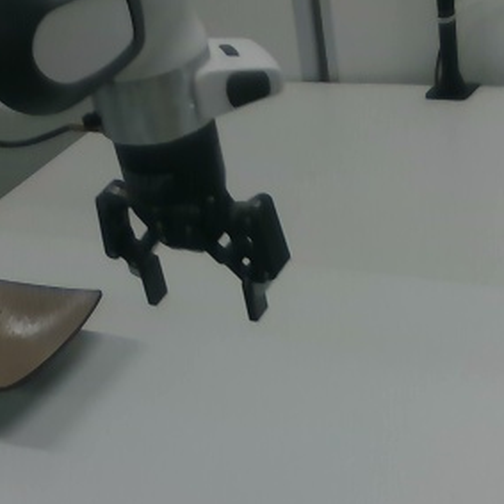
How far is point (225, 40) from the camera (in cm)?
76.9
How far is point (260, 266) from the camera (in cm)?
79.3
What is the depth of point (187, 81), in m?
0.714
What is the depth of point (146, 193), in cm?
76.4
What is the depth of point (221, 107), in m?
0.738
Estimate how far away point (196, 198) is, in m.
0.767
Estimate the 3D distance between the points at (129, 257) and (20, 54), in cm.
26.1
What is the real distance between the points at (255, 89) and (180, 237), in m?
0.132
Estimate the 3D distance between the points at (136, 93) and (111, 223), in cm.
15.3
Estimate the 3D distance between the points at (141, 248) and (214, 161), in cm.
10.5
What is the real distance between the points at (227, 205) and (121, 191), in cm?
9.3
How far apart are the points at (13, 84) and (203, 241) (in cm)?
21.6
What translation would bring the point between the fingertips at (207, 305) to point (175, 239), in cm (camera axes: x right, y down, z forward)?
-2.3, -5.0, -4.6
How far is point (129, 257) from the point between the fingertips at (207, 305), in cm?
7.3
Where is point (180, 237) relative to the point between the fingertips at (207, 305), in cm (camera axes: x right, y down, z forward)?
-1.9, -5.1, -4.9
